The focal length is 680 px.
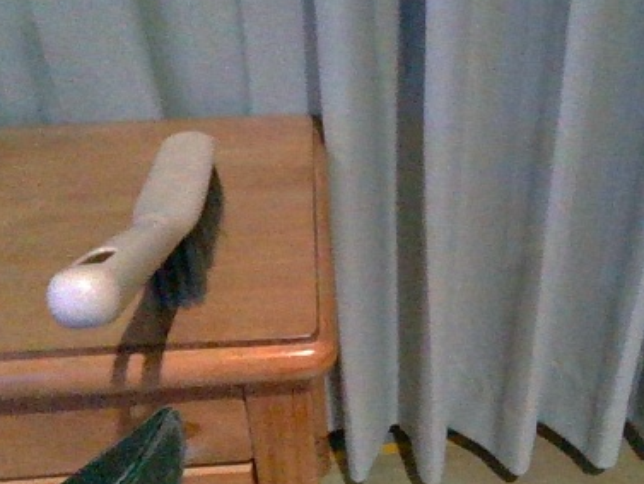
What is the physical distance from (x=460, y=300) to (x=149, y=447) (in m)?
0.779

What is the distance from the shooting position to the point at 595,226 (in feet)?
2.566

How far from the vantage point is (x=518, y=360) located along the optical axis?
83.9 cm

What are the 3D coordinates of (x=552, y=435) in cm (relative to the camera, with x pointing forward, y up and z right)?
(104.6, -31.1, 37.0)

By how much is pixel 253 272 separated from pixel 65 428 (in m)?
0.142

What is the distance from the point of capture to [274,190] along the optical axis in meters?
0.562

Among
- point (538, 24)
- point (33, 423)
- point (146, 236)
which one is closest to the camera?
point (146, 236)

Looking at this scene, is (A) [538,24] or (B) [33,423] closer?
(B) [33,423]

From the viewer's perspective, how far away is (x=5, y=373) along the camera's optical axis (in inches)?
14.78

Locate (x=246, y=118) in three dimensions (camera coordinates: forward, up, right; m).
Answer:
(0.723, 0.126, -0.076)

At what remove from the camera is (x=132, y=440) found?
0.304 ft

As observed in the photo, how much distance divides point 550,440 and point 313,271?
74.5cm

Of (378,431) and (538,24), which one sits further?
(378,431)

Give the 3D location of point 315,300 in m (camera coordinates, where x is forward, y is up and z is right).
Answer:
(0.411, -0.035, -0.004)

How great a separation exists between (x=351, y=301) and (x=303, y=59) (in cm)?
27.2

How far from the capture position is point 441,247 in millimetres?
748

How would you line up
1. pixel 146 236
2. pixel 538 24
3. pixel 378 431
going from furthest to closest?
pixel 378 431 → pixel 538 24 → pixel 146 236

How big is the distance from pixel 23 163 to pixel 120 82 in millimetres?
128

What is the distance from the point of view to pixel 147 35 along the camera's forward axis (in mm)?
704

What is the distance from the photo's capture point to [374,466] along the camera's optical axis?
3.297 feet

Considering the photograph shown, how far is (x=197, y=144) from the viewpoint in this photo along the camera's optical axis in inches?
19.32

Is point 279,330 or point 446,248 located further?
point 446,248

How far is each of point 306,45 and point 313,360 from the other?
1.363 feet
